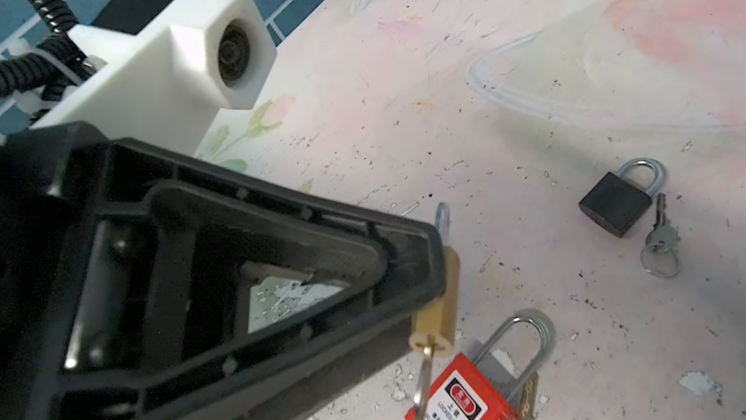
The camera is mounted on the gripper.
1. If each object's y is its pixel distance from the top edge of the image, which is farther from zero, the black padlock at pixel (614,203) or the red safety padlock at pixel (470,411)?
the red safety padlock
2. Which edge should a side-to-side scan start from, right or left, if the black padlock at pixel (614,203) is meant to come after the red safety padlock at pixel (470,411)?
left
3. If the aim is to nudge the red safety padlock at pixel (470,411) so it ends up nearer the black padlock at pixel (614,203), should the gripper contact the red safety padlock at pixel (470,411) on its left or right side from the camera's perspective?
left
